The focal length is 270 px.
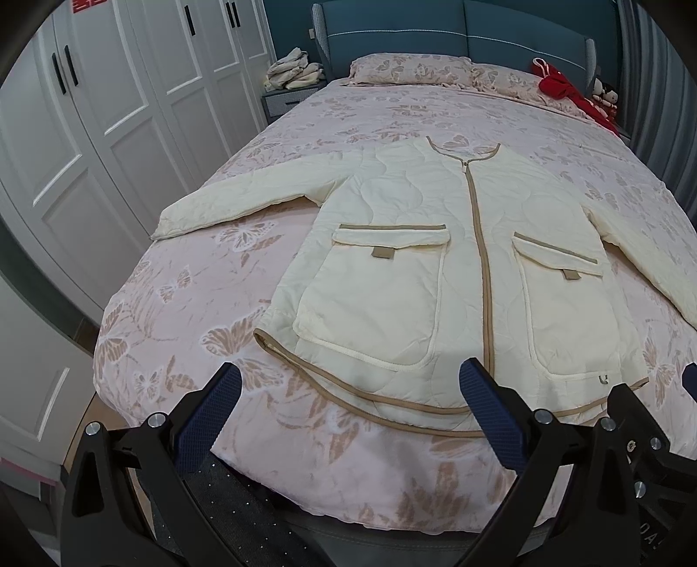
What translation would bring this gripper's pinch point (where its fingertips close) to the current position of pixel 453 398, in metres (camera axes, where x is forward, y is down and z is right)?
(0.096, 0.076, 0.101)

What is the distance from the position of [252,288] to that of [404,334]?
222mm

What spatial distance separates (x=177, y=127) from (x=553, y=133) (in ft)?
5.474

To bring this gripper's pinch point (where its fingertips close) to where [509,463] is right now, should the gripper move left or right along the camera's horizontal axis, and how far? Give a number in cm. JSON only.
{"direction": "right", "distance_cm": 5.1}

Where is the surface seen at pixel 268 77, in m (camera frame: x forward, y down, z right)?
(1.456, -1.487, -0.577)

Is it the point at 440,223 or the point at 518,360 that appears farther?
the point at 440,223

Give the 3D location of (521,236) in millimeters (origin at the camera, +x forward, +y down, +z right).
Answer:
(344, -71, 265)

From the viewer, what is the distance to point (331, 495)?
0.663ft

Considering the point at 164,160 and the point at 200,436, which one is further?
the point at 164,160

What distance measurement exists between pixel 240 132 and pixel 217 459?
1.759 m

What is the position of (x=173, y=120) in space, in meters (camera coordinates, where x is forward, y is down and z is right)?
(0.895, -0.772, -0.833)

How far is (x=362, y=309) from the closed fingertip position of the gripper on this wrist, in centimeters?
17.0

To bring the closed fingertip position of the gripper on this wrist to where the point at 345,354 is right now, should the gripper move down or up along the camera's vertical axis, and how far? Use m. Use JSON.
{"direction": "down", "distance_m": 0.040}

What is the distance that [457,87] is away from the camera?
1.037m

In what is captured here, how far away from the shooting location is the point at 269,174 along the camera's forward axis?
1.744ft

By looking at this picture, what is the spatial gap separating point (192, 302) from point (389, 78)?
56.55 inches

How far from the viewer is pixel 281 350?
0.275 meters

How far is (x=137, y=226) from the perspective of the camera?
850 mm

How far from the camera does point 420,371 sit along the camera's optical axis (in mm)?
251

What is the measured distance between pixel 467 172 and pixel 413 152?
13.2cm

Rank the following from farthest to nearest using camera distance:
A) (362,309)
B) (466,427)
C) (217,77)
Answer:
1. (217,77)
2. (362,309)
3. (466,427)

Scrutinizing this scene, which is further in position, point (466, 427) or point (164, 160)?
point (164, 160)

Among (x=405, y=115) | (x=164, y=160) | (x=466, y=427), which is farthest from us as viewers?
(x=164, y=160)

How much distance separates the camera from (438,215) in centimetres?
39.6

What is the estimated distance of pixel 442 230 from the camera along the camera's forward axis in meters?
0.368

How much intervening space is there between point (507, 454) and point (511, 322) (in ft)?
0.805

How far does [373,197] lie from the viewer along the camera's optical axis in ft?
1.432
